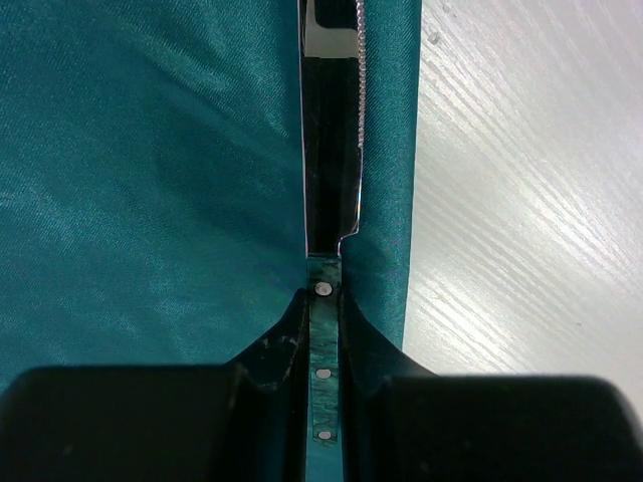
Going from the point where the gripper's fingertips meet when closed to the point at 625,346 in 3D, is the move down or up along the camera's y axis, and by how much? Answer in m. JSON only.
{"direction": "down", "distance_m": 0.037}

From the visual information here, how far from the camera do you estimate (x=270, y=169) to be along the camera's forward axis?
0.12 meters

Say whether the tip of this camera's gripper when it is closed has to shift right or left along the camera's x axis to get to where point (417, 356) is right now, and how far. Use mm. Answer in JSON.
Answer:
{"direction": "right", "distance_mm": 44}

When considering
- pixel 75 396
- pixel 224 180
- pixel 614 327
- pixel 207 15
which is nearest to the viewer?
pixel 75 396

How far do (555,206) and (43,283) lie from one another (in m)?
0.19

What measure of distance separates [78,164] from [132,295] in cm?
5.1

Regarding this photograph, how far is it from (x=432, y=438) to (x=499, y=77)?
0.12 metres

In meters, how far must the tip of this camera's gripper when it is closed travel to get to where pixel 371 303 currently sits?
0.02

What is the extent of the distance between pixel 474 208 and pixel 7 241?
0.525 feet

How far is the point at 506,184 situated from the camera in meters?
0.14

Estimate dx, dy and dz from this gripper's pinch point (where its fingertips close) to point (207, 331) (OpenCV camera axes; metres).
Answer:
(-0.046, 0.017, 0.007)

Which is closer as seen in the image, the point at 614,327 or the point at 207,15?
the point at 207,15

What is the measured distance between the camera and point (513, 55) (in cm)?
12.0

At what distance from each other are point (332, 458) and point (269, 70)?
0.18 m

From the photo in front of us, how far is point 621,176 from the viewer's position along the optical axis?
5.92 inches

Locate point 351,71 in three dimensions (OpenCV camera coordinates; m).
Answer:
(0.006, -0.046, 0.105)

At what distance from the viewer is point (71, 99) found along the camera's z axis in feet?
0.35

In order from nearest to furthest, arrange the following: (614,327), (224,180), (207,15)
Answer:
(207,15)
(224,180)
(614,327)

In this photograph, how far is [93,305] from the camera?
14.2 centimetres

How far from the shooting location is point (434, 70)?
0.390 ft

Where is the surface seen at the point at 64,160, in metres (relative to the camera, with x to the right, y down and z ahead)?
(-0.077, -0.024, 0.115)

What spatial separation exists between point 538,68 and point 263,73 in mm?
86

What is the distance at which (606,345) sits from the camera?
205 millimetres

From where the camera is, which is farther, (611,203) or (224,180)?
(611,203)

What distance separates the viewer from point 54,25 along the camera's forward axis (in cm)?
9.7

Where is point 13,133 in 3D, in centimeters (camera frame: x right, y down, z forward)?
(-8.8, -3.1, 10.9)

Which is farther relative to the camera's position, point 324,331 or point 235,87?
point 324,331
